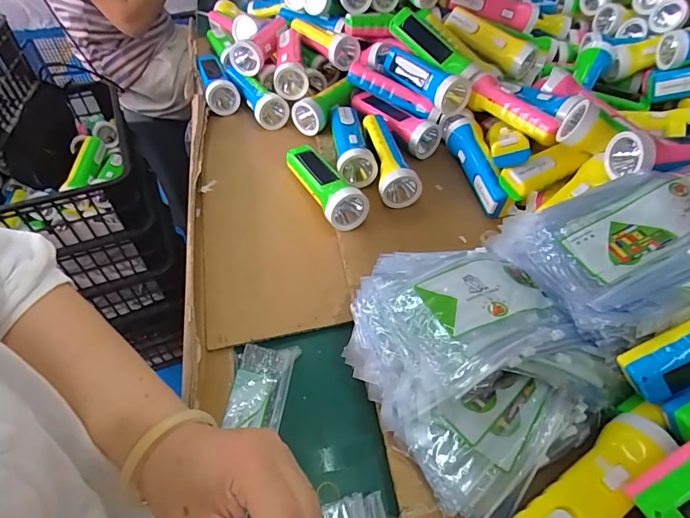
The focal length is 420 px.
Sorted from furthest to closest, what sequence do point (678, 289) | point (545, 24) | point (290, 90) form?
point (545, 24) → point (290, 90) → point (678, 289)

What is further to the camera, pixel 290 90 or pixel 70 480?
pixel 290 90

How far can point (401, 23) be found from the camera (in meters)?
0.66

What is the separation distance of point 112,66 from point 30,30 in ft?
1.73

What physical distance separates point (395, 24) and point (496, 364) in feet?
1.83

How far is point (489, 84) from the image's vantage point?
0.59 meters

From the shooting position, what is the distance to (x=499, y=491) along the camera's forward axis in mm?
323

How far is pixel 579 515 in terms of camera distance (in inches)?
11.77

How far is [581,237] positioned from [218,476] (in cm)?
36.0

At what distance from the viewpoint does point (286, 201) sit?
59.7 centimetres

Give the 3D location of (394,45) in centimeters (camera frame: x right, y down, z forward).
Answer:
(8.3, -35.6, 69.8)

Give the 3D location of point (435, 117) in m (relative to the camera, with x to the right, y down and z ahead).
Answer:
(0.135, -0.211, 0.621)

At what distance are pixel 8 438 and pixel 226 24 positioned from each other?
0.89 meters

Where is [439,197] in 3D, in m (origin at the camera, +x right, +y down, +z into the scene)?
(0.133, -0.086, 0.585)

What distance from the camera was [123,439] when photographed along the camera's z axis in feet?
0.88

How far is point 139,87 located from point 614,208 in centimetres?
113.3

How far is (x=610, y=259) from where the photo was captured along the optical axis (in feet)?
1.22

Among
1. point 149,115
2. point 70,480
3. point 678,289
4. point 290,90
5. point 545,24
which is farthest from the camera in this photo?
point 149,115

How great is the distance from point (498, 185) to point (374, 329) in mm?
277

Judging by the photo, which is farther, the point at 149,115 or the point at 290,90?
the point at 149,115

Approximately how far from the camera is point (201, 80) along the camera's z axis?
28.59 inches

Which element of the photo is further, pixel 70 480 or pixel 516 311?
pixel 516 311

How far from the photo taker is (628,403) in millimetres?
355
